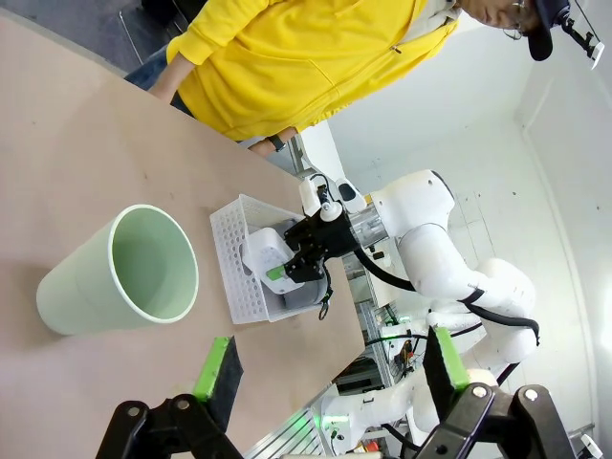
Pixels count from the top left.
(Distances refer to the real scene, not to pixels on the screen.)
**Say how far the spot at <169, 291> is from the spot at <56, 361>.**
15.2 centimeters

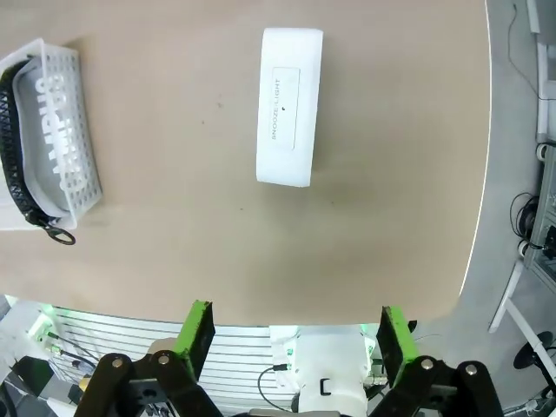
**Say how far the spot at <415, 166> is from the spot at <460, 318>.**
158.7 centimeters

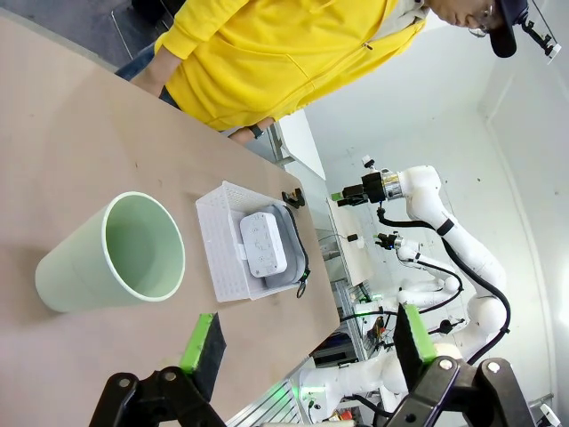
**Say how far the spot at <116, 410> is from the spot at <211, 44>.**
68.3 centimeters

